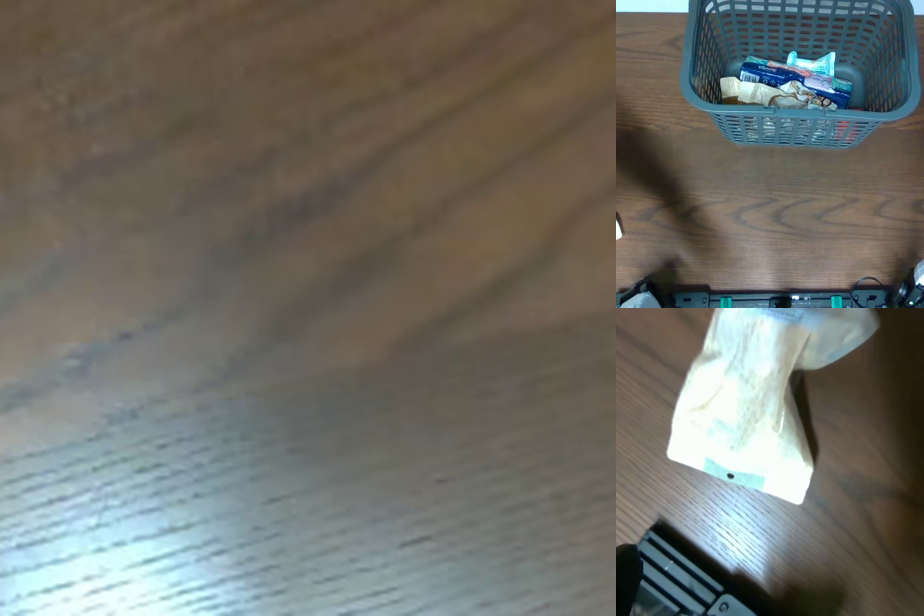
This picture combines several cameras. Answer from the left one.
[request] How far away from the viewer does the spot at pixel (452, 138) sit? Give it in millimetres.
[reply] 257 mm.
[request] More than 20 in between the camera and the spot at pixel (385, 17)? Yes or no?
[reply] No.
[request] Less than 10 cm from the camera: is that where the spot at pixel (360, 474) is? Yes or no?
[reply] No.
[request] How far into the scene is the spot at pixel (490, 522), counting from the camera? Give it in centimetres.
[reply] 27.8 cm.
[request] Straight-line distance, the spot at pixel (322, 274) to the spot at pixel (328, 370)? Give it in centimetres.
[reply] 2.5 cm.
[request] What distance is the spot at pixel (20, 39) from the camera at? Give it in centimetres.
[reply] 25.5 cm.
